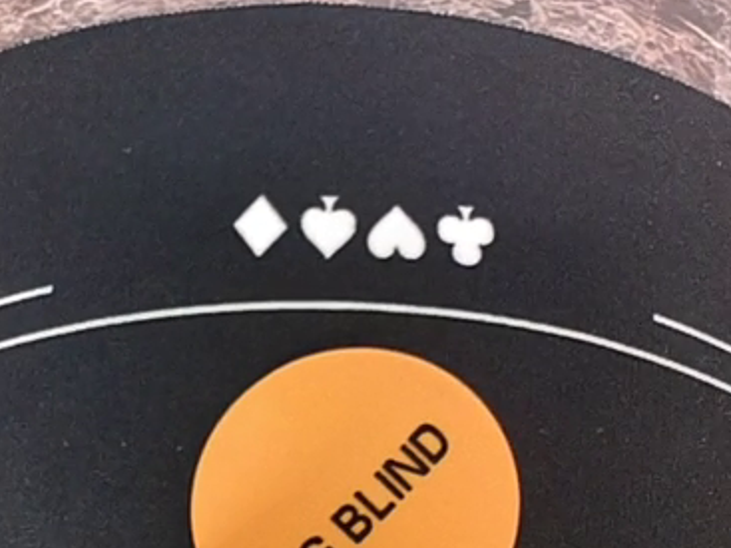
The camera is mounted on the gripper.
How distant is the surface at (184, 252) from the surface at (247, 46)? No need to be exact. Reply in plain English. Answer: It comes to 0.04 m.
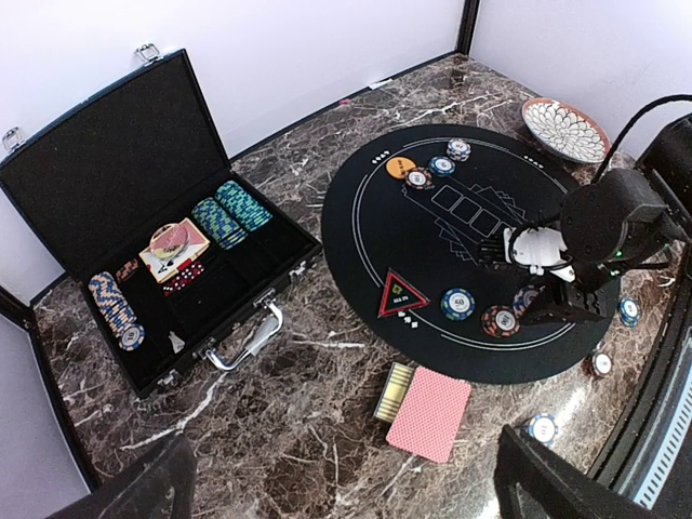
How distant is the surface at (277, 421) from the surface at (598, 318)? No need to be exact. Reply in plain English. Answer: It comes to 0.36 m.
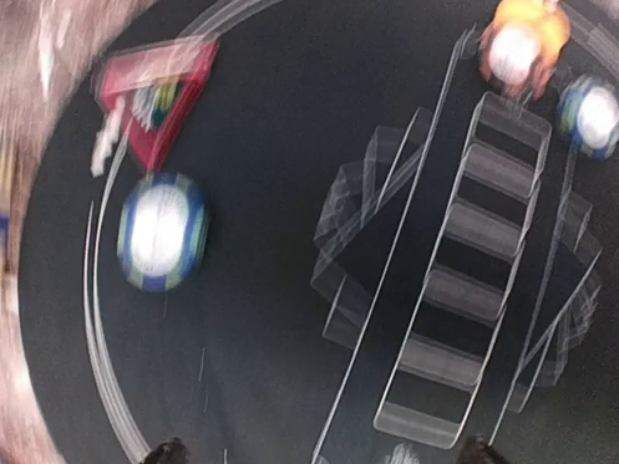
How distant is the surface at (292, 407) from the surface at (239, 61)? No need to be exact. Reply in plain English. Answer: It comes to 0.18 m.
